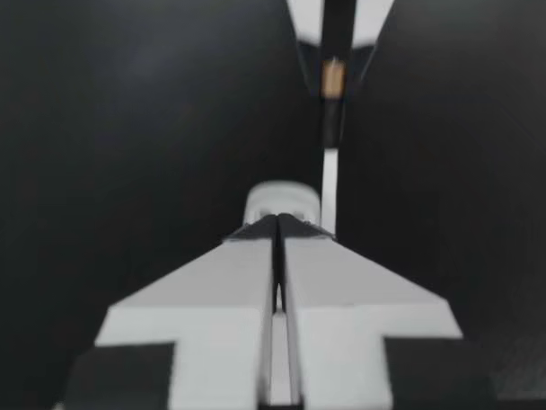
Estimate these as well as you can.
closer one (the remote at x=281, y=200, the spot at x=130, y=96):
The remote at x=281, y=200
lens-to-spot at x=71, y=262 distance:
355 mm
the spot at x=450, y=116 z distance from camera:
408 mm
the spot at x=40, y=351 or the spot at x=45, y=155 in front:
The spot at x=40, y=351
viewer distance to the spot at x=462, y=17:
440 mm
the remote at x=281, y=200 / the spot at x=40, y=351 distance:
165 mm
